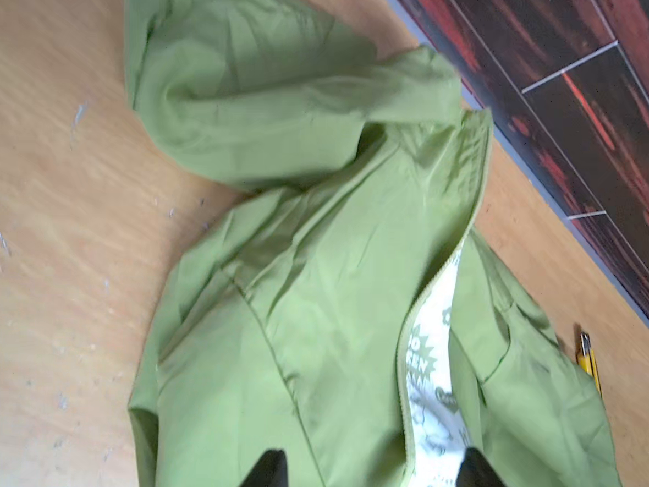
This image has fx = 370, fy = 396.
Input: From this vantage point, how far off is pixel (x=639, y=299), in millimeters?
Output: 609 millimeters
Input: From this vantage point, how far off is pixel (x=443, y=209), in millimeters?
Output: 312 millimeters
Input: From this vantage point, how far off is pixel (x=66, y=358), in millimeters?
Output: 248 millimeters
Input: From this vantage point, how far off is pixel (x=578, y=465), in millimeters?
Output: 338 millimeters
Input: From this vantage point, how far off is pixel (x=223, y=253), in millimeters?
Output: 251 millimeters
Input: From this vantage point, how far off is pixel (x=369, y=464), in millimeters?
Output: 273 millimeters
